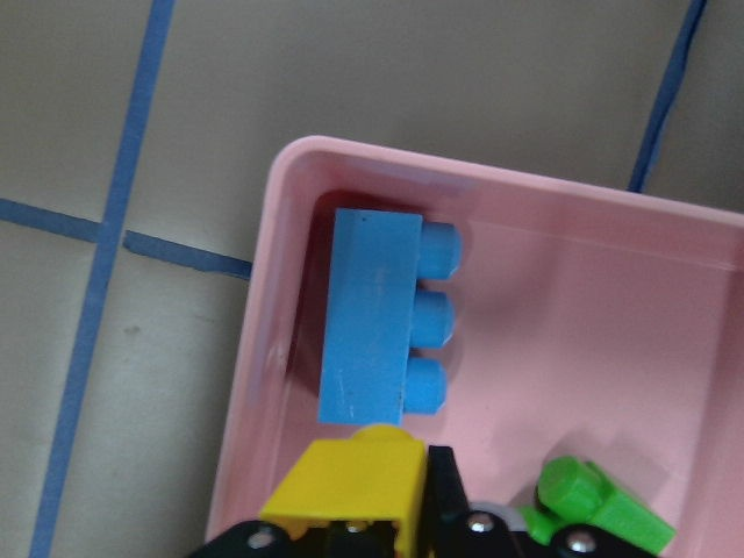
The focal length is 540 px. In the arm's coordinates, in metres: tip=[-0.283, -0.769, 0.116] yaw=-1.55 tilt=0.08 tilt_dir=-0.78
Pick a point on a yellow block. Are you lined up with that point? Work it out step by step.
Yellow block: pixel (365, 477)
Going straight down, the gripper lands at: (416, 474)
Offset right in the image: about -0.016 m
Offset up in the image: about 0.013 m
Image right, in the arm's axes = (cos(yaw), sin(yaw)) = (cos(-1.55), sin(-1.55)) = (0.021, -1.000)
Image up, in the arm's axes = (-sin(yaw), cos(yaw)) = (1.000, 0.021)
Move = offset right * image right + offset up * image up = -0.016 * (0.021, -1.000) + 0.013 * (1.000, 0.021) = (0.013, 0.016) m
Goal = tip + move = (-0.283, -0.769) + (0.013, 0.016) = (-0.270, -0.753) m
Distance to move = sqrt(0.013^2 + 0.016^2) = 0.021 m
Lined up (within 0.02 m)? 0.021 >= 0.02, so no
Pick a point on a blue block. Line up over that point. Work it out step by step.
Blue block: pixel (380, 319)
Going straight down, the gripper lands at: (416, 474)
Offset right in the image: about -0.005 m
Offset up in the image: about 0.037 m
Image right, in the arm's axes = (cos(yaw), sin(yaw)) = (cos(-1.55), sin(-1.55)) = (0.021, -1.000)
Image up, in the arm's axes = (-sin(yaw), cos(yaw)) = (1.000, 0.021)
Move = offset right * image right + offset up * image up = -0.005 * (0.021, -1.000) + 0.037 * (1.000, 0.021) = (0.037, 0.006) m
Goal = tip + move = (-0.283, -0.769) + (0.037, 0.006) = (-0.246, -0.763) m
Distance to move = sqrt(0.037^2 + 0.006^2) = 0.037 m
Lined up to begin with (within 0.02 m)? 0.037 >= 0.02, so no
